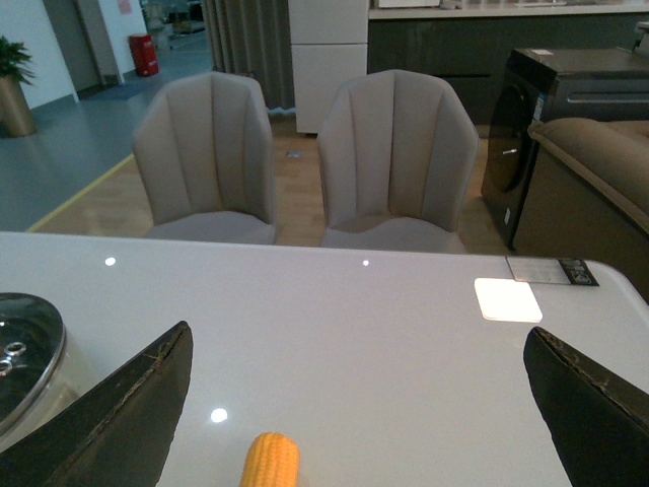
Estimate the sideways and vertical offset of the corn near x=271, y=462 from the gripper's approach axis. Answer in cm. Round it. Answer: 6 centimetres to the left, then 28 centimetres down
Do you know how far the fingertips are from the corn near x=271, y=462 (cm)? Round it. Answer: 32 centimetres
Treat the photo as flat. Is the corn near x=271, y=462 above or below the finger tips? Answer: below
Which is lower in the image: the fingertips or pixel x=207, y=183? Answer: the fingertips
